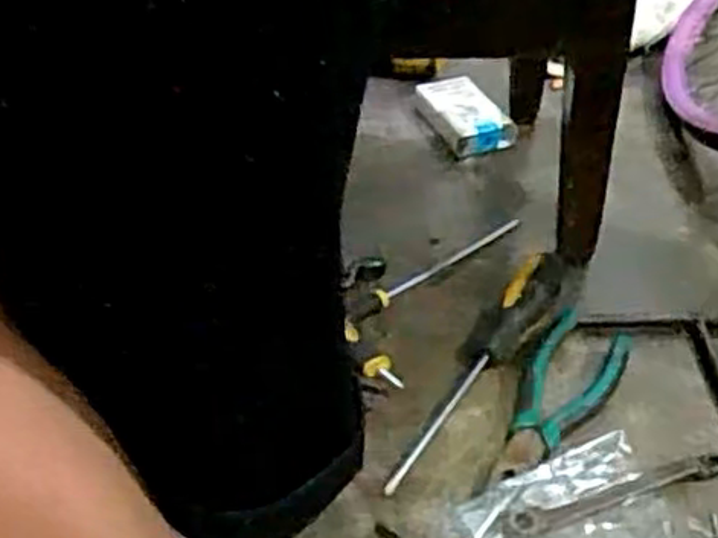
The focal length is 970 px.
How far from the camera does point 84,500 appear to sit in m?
0.277

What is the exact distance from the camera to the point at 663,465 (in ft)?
1.895

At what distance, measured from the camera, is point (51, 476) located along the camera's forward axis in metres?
0.272

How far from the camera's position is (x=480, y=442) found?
590 millimetres

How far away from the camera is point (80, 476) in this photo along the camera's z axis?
0.280 meters

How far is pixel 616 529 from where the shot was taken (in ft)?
1.764

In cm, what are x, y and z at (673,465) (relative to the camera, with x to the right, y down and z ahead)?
(19.1, 12.1, 57.8)

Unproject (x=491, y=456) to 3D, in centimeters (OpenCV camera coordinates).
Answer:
(8.2, 11.6, 58.6)

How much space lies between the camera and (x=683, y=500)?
0.556 m

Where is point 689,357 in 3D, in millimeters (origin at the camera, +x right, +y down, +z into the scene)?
(225, 62, 650)

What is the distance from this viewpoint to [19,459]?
0.875 feet

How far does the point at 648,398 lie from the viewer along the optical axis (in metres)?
0.620
